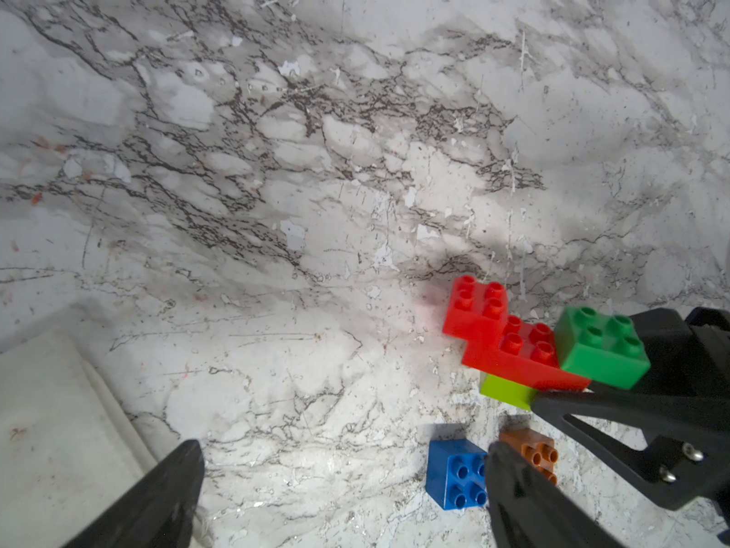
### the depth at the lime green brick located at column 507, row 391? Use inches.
around 7.2 inches

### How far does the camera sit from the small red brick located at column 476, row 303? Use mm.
around 176 millimetres

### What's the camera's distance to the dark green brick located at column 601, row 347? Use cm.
around 15.8 centimetres

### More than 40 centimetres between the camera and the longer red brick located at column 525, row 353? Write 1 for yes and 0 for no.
0

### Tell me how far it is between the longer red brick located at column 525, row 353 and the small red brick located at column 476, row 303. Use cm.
around 3.5 centimetres

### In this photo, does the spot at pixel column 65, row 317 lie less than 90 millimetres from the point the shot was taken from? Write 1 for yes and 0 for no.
0

